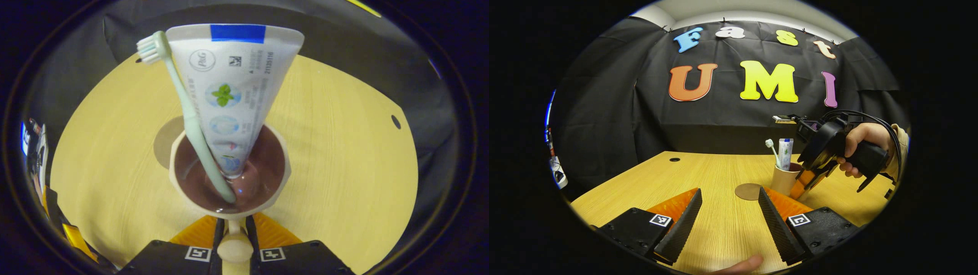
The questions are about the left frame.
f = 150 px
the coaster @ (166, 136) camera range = 0.200m
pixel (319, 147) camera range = 0.203m
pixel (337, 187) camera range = 0.173m
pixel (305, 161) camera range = 0.191m
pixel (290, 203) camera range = 0.162m
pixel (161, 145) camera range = 0.192m
